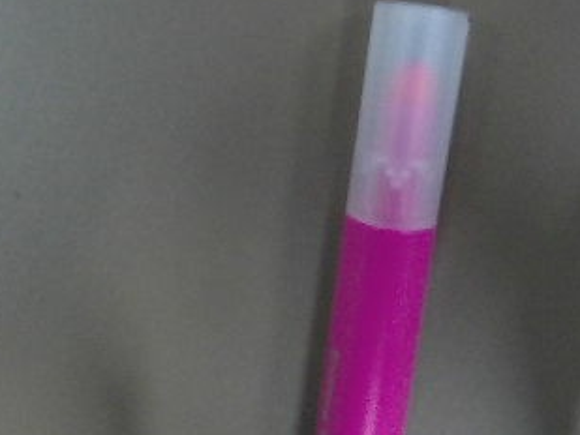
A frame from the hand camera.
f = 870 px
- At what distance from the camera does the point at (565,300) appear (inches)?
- about 5.9 inches
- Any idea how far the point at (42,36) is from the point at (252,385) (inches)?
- about 2.8 inches
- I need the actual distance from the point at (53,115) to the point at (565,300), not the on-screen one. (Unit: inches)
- about 3.8 inches
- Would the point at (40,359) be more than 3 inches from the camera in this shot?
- yes
